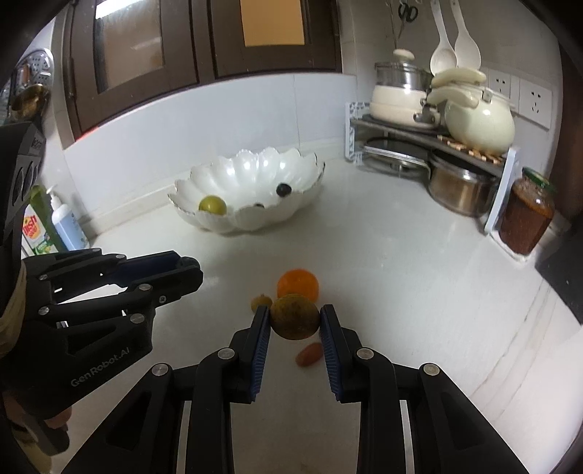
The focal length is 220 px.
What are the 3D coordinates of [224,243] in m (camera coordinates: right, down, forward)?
(-0.110, -0.011, 0.339)

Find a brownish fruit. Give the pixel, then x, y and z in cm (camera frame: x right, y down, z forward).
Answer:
(294, 316), at (0.0, 3.4, 11.1)

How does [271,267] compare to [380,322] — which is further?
[271,267]

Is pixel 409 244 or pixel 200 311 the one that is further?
pixel 409 244

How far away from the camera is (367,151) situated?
1.445 feet

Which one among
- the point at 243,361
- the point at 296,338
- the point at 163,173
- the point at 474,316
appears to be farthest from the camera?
the point at 163,173

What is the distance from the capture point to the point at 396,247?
0.991 ft

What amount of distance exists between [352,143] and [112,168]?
1.957 ft

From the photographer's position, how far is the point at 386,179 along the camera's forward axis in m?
0.478

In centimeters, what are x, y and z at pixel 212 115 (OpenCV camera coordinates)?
(-18.2, -30.1, 41.0)

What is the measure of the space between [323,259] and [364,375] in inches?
9.07

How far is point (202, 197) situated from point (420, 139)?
447 millimetres

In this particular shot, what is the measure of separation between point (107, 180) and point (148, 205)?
0.434ft

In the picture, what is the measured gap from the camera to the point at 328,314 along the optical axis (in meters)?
0.108

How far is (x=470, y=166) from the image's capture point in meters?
0.295

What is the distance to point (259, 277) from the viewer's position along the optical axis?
28.0 centimetres

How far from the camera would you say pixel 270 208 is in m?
0.290

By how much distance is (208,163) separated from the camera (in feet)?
1.562
